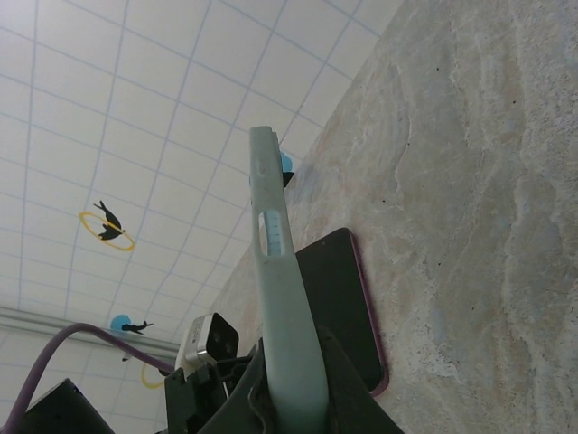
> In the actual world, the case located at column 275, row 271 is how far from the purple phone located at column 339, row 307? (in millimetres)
Roughly 207 millimetres.
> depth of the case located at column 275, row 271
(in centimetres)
It's about 8.3 centimetres away.
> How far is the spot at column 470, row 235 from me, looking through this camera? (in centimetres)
Somewhere near 20.0 centimetres.
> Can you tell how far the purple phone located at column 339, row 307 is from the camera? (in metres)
It's roughly 0.278 metres from the lens.
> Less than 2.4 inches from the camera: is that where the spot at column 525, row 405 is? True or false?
False
